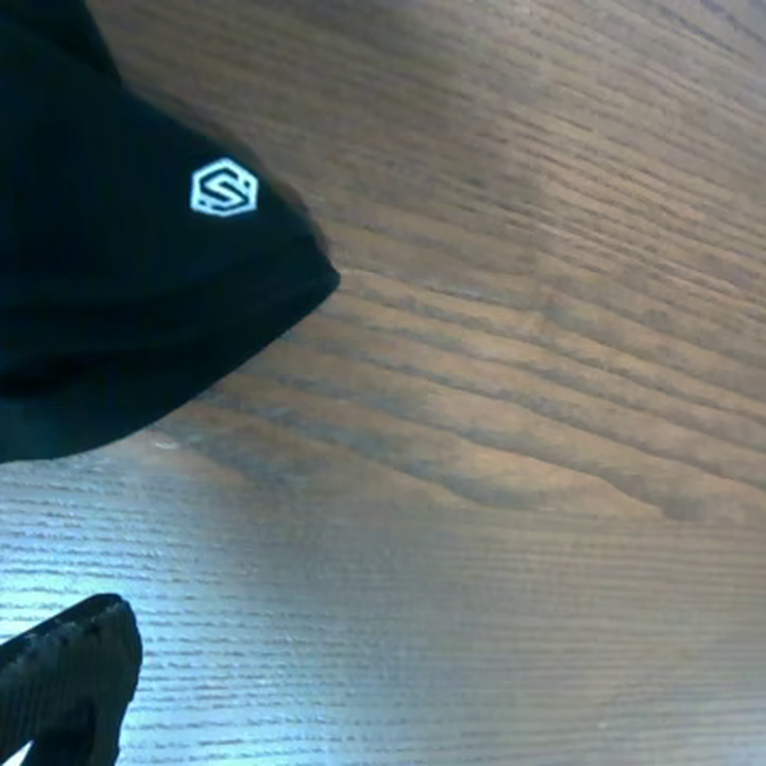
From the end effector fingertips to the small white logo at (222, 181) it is 0.146m.
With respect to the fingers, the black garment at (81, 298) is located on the left.
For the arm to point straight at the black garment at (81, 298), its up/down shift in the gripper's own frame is 0.015m up.
